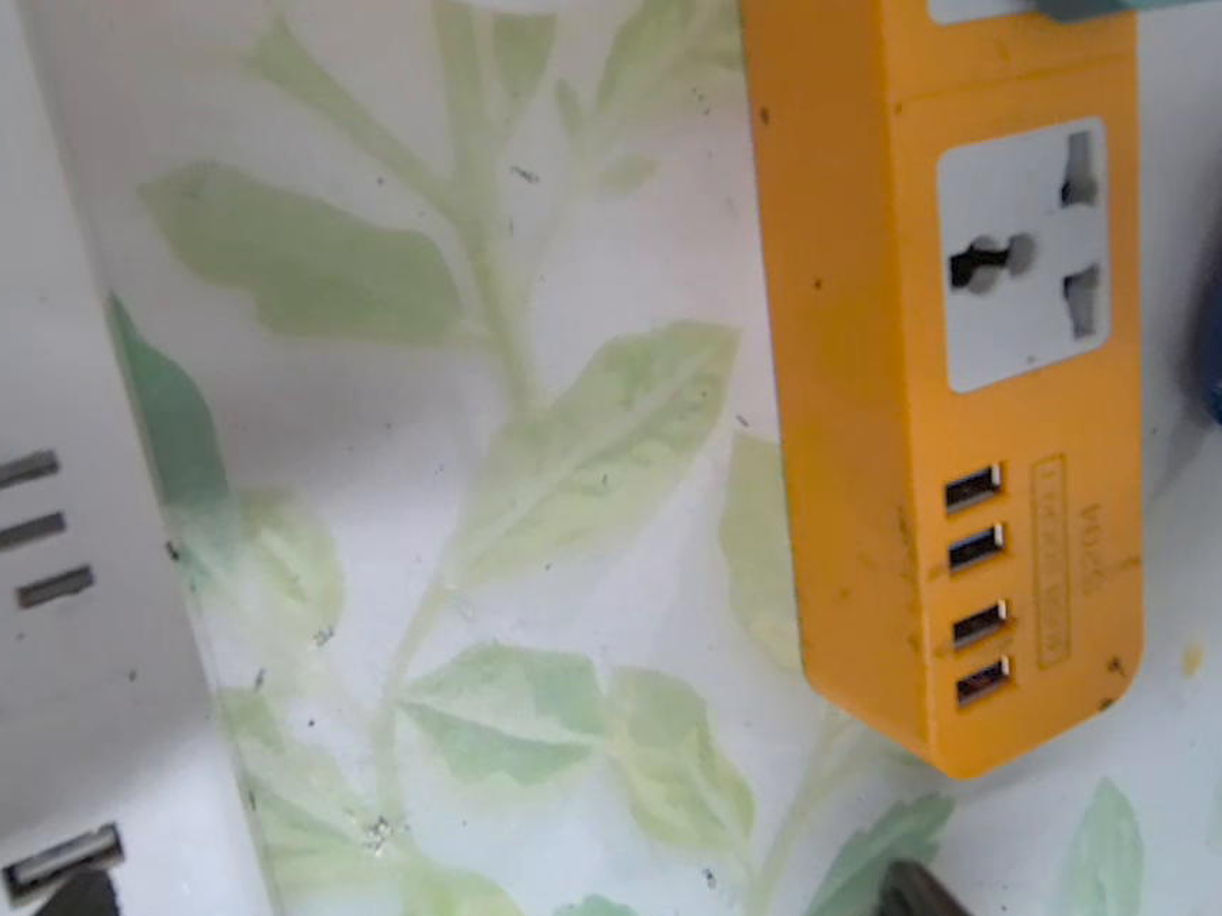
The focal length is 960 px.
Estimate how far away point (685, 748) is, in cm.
17.3
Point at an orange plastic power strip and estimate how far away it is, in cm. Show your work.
Position in the image: (969, 498)
Opposite edges: (761, 206), (1136, 180)
Apparent size = √((1136 − 761)² + (206 − 180)²) = 376 px
Real size ≈ 5.8 cm
Distance = focal length × real size / apparent size = 960 × 5.8 / 376 = 14.8 cm
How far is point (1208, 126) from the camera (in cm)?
20.2
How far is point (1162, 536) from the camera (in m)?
0.216
